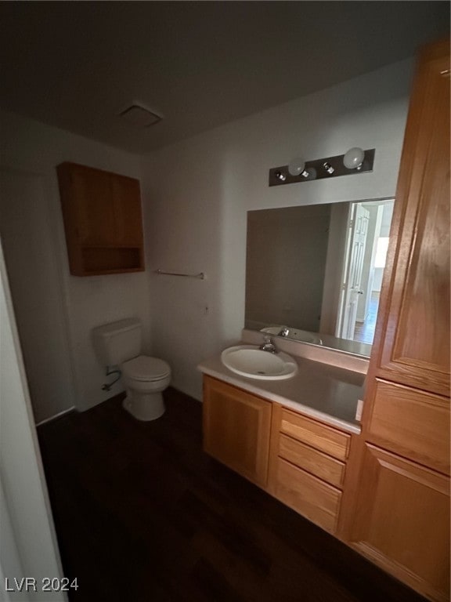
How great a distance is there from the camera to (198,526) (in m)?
1.36

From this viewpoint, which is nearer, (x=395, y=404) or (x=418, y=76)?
(x=418, y=76)

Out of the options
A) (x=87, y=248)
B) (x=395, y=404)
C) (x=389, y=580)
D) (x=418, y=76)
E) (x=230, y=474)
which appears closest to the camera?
(x=418, y=76)

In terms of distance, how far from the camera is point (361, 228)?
141 cm

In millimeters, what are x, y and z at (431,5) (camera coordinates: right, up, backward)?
(779, 1120, -914)

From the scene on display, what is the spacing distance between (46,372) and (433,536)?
270cm

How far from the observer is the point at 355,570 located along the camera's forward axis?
1.19 meters

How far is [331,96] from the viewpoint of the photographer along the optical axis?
54.1 inches

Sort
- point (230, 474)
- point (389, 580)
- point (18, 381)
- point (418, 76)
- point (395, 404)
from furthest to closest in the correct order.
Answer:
point (230, 474) > point (389, 580) > point (395, 404) > point (418, 76) > point (18, 381)

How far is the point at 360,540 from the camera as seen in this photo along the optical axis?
3.92 ft

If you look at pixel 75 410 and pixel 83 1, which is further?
pixel 75 410

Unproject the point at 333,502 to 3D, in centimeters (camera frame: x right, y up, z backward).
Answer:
(55, -102, -123)

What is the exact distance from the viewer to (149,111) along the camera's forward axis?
160cm

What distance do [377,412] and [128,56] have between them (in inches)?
78.6

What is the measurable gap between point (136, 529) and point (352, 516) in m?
1.15

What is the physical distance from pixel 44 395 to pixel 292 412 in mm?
2153

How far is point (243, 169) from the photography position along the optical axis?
1764mm

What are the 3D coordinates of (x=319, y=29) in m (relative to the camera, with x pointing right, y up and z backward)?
(0.40, 1.15, -1.02)

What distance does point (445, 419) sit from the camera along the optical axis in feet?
2.92

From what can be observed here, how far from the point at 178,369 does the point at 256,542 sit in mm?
1539

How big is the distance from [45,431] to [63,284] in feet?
4.12

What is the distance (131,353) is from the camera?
7.77ft

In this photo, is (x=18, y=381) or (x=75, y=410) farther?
(x=75, y=410)
